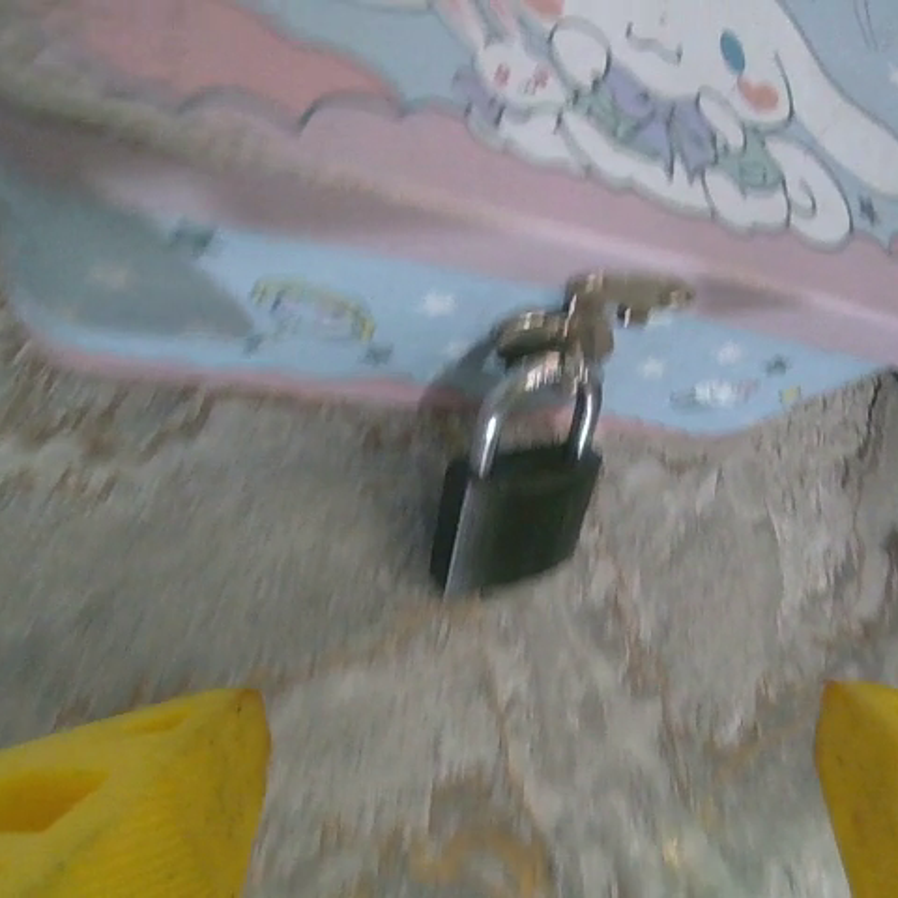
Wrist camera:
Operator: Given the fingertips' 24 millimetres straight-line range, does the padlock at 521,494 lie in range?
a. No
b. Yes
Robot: a
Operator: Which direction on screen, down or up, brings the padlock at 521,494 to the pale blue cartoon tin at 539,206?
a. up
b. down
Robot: a
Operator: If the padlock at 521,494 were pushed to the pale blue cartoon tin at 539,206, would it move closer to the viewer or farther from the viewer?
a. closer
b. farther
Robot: a
